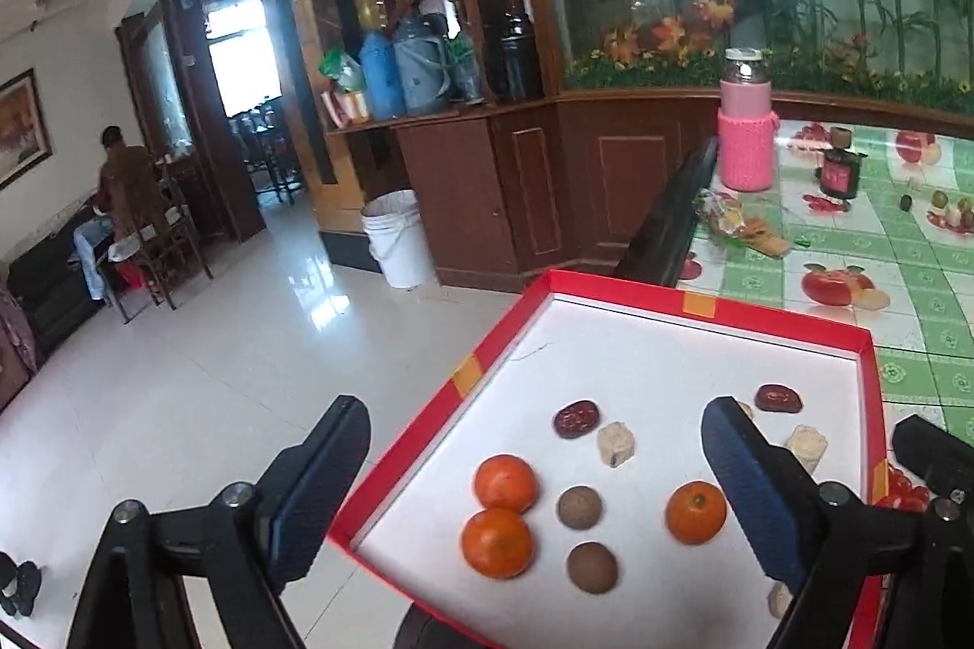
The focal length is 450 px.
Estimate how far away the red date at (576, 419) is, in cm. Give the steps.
Real span ≈ 2.8 cm
Edges: (555, 430), (598, 409)
Span in the image = sqrt((598 - 555)^2 + (430 - 409)^2) = 48 px
Depth = focal length * real span / span in the image = 450 * 2.8 / 48 = 26.2 cm
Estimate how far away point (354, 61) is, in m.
1.666
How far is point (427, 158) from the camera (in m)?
1.598
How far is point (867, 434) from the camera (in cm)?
20.5
